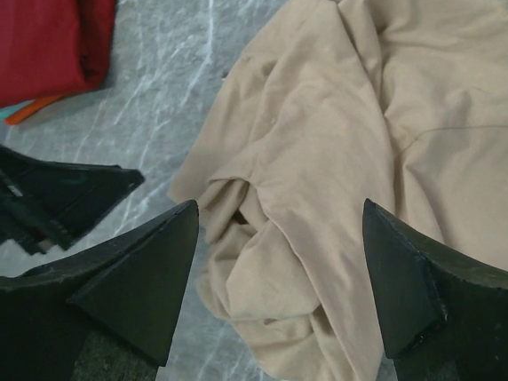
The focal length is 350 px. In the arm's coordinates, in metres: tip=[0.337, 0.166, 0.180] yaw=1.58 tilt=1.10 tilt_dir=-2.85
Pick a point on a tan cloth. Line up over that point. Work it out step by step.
Tan cloth: pixel (407, 87)
Going straight down, the gripper lands at: (384, 215)
Error right in the image: about 0.024 m
Error up in the image: about 0.108 m
Image right, in the arm's axes = (cos(yaw), sin(yaw)) = (cos(1.58), sin(1.58)) = (-0.009, 1.000)
Image up, in the arm's axes = (-sin(yaw), cos(yaw)) = (-1.000, -0.009)
Move = error right * image right + error up * image up = 0.024 * (-0.009, 1.000) + 0.108 * (-1.000, -0.009) = (-0.108, 0.023) m
New position = tip + move = (0.337, 0.166) + (-0.108, 0.023) = (0.229, 0.189) m
Length of the move = sqrt((-0.108)^2 + 0.023^2) = 0.110 m
Lined up already (within 0.02 m)? 0.110 >= 0.02, so no
